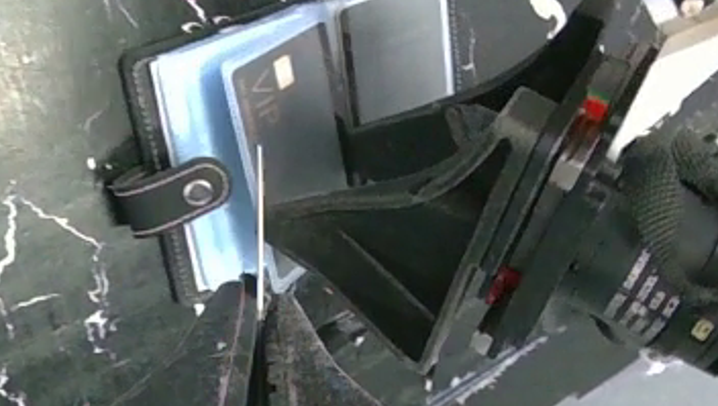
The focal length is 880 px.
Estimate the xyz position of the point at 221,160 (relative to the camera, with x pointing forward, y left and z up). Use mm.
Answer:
(322, 51, 16)

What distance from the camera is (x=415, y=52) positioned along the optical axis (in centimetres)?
37.3

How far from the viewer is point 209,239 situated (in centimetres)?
33.8

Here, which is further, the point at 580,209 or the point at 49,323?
the point at 49,323

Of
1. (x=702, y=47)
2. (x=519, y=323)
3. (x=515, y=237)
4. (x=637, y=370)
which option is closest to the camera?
(x=702, y=47)

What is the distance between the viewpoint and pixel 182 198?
314 mm

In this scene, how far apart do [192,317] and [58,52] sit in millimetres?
122

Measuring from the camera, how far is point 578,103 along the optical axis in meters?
0.245

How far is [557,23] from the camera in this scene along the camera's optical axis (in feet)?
1.468

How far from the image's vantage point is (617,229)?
0.261m

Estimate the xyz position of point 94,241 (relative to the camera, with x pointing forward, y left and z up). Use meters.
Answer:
(0.312, 0.096, -0.014)

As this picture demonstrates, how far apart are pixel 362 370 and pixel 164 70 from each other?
0.633ft

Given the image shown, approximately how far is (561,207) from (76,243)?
16.8 cm

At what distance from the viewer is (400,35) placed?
365 mm

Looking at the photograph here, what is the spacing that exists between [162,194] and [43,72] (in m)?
0.057

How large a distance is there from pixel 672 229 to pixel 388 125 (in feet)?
0.397

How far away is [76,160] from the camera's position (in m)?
0.298

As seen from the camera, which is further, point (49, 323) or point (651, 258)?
point (49, 323)

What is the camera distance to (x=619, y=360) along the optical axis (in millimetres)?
585

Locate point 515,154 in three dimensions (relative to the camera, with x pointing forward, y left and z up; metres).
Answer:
(0.237, -0.040, 0.013)

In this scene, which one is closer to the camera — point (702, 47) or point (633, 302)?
point (702, 47)

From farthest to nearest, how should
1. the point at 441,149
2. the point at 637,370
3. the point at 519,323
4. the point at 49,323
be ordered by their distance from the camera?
the point at 637,370, the point at 441,149, the point at 49,323, the point at 519,323

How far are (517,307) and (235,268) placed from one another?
12.3cm
